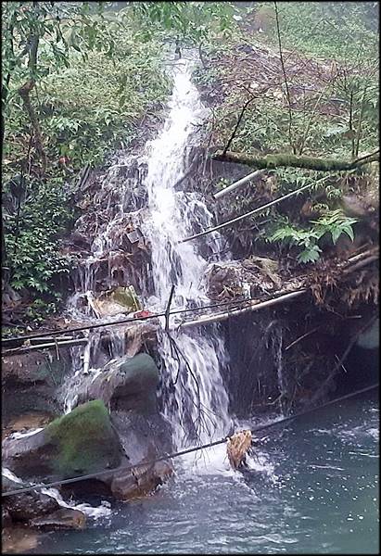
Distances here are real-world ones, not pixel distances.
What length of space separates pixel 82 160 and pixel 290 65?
7.11 ft

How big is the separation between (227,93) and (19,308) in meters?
3.53

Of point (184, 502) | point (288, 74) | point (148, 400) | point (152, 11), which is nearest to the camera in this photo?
point (152, 11)

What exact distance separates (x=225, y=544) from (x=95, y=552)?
126 cm

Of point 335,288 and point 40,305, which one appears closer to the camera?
point 335,288

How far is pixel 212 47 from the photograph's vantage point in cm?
679

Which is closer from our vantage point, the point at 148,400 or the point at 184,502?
the point at 184,502

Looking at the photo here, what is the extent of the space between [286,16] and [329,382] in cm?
155

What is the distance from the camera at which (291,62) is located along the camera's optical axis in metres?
5.54

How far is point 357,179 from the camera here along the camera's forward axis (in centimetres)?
188

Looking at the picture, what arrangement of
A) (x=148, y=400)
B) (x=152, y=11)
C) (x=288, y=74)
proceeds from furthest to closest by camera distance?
(x=288, y=74)
(x=148, y=400)
(x=152, y=11)

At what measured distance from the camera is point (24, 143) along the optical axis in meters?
5.61

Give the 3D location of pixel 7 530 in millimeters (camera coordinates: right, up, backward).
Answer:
(-675, -934, -2264)

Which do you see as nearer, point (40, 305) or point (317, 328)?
point (317, 328)

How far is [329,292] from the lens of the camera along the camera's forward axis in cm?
338

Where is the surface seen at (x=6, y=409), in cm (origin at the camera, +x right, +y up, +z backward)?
(-105, -75, -349)

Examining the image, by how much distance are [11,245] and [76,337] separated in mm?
1106

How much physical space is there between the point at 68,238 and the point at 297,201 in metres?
2.12

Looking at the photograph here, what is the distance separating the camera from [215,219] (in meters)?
5.62

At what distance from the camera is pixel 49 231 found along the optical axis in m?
5.42

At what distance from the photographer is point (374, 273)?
43.9 inches

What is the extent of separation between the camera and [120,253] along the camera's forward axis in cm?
536

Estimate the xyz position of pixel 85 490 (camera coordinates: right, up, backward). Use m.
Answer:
(-0.62, -1.25, -3.61)
